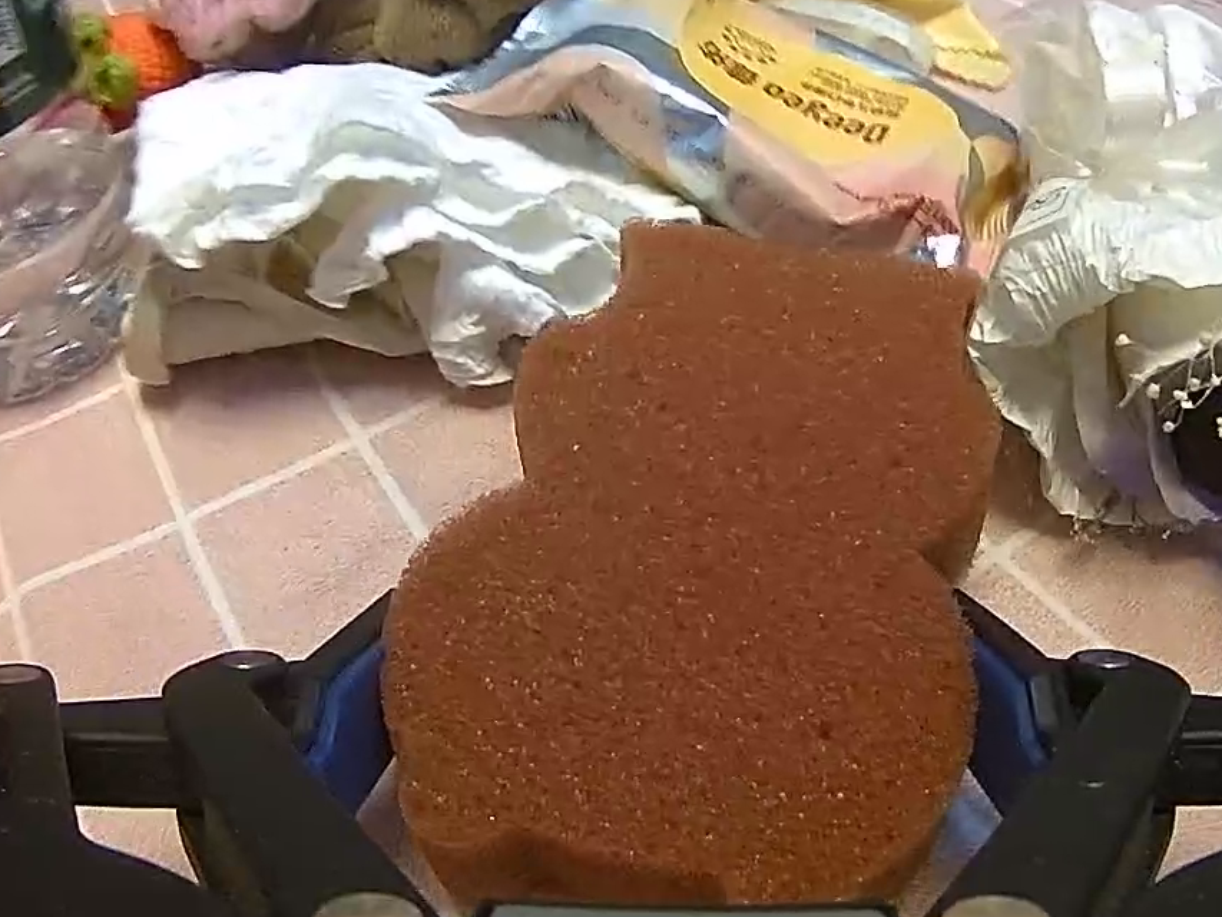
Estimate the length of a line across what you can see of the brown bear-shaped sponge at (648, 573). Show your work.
Actual size: about 6.7 cm
Edge pixels: (416, 552), (956, 601)
Size in the image = sqrt((956 - 416)^2 + (601 - 552)^2) = 542 px
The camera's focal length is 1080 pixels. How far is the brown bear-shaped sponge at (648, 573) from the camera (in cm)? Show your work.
Distance from the camera = focal length * actual size / size in the image = 1080 * 6.7 / 542 = 13.4 cm
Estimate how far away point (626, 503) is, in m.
0.137
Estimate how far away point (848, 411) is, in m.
0.148
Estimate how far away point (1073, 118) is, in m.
0.186
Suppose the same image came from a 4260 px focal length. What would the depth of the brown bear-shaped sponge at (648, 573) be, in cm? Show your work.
Distance from the camera = focal length * actual size / size in the image = 4260 * 6.7 / 542 = 52.7 cm
